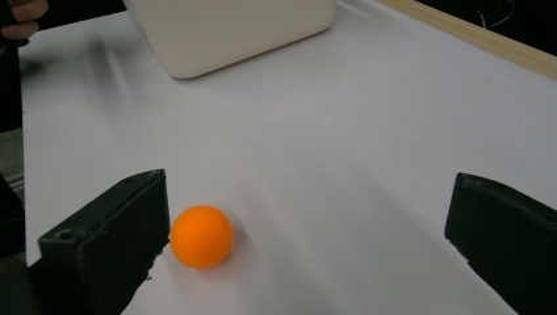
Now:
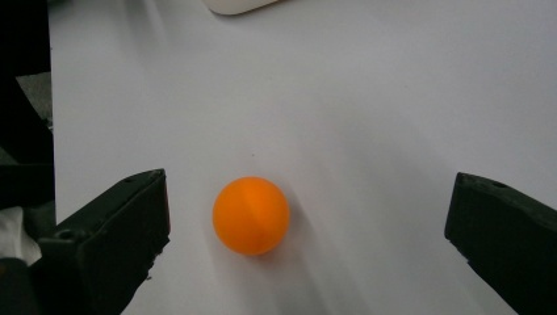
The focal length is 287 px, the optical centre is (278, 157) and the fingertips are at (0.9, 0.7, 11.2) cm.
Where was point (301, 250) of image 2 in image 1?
[245, 263]
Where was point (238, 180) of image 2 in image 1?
[190, 208]
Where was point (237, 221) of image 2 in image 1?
[188, 240]
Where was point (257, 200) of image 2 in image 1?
[205, 222]
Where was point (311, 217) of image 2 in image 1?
[254, 236]
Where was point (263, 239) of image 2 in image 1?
[211, 254]
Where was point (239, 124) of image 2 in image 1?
[193, 166]
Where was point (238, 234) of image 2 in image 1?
[189, 250]
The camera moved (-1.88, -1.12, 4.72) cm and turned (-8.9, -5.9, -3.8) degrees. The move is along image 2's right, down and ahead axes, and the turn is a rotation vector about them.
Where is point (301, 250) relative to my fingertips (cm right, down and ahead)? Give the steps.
In image 1: (245, 263)
Lens distortion: small
With the camera's turn undone = (245, 263) rotated by (8.9, 5.9, 3.8) degrees = (270, 213)
Parallax in y = 213 - 250 = -37 px
Pixels from centre = 213 - 157 = 56 px
Depth = (focal length · move down - pixels from centre · move ahead) / parallax = (287 · (-1.12) - 56 · 4.72) / (-37) = (-321.44 - 264.32) / (-37) = -585.76 / (-37) = 15.8 cm
Right of the camera = (x - centre x) · depth / focal length = (301 - 278) · 15.8 / 287 = 1.3 cm
Down from the camera = (y - centre y) · depth / focal length = (250 - 157) · 15.8 / 287 = 5.1 cm
From the fingertips = (right, down, depth) - fingertips = (1.3, 5.1, 15.8) - (0.9, 0.7, 11.2) = (0.4, 4.4, 4.6) cm
Would closing now pinch that exact spot? no
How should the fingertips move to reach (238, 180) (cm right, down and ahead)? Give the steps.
In image 1: (190, 208)
Lens distortion: small
With the camera's turn undone = (190, 208) rotated by (8.9, 5.9, 3.8) degrees = (221, 157)
Parallax in y = 157 - 180 = -23 px
Pixels from centre = 157 - 157 = 0 px
Depth = (focal length · move down - pixels from centre · move ahead) / parallax = (287 · (-1.12) - 0 · 4.72) / (-23) = (-321.44 - 0) / (-23) = -321.44 / (-23) = 14.0 cm
Right of the camera = (x - centre x) · depth / focal length = (238 - 278) · 14.0 / 287 = -2.0 cm
Down from the camera = (y - centre y) · depth / focal length = (180 - 157) · 14.0 / 287 = 1.1 cm
From the fingertips = (right, down, depth) - fingertips = (-2.0, 1.1, 14.0) - (0.9, 0.7, 11.2) = (-2.9, 0.4, 2.8) cm
Would closing now pinch that exact spot? no
